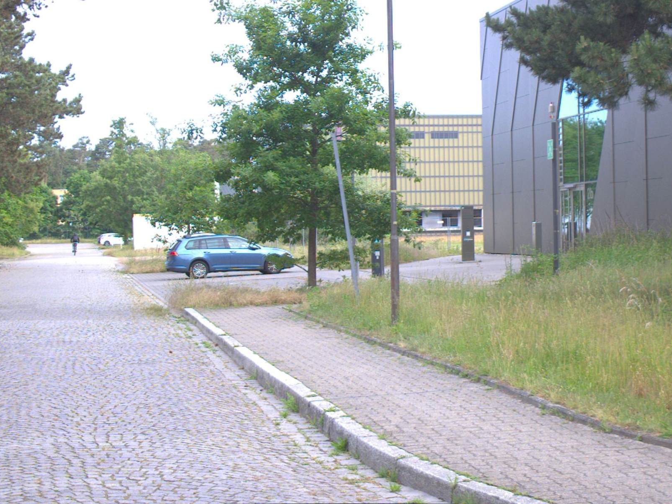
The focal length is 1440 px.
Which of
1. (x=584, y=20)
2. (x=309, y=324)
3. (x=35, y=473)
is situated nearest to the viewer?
(x=35, y=473)

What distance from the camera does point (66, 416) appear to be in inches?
476

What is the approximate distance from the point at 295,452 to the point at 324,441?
1.76 feet

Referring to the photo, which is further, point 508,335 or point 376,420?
point 508,335

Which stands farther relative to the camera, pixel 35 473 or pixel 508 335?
pixel 508 335

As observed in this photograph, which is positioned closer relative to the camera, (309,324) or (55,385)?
(55,385)

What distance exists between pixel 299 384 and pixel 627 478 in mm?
5802

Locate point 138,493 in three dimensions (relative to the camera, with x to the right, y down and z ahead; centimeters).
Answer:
(-120, 146, 876)

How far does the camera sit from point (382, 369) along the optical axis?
15.0m

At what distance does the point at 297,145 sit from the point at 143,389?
592 inches

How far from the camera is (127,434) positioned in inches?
440

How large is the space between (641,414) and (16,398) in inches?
236

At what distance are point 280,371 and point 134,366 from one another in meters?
2.69

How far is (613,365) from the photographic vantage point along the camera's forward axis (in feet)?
40.3

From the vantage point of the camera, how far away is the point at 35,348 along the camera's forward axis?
19.6 m

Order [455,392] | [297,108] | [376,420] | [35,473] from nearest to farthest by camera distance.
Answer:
[35,473] < [376,420] < [455,392] < [297,108]

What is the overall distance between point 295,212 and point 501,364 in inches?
679

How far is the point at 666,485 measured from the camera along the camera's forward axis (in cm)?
848

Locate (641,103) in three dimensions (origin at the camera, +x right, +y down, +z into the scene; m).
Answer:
(3.89, -1.88, 18.28)

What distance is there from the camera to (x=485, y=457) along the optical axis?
31.1ft

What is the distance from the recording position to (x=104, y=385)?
14.7 m

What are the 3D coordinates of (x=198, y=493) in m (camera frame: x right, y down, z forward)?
(-0.84, 1.46, 8.77)

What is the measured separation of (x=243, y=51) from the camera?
31506 millimetres
